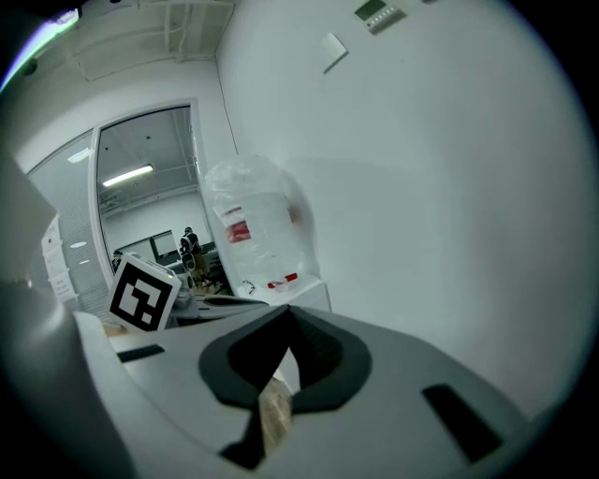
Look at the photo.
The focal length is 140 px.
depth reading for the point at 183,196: 135.9 inches.
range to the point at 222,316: 5.2 inches.
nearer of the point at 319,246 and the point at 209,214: The point at 319,246.
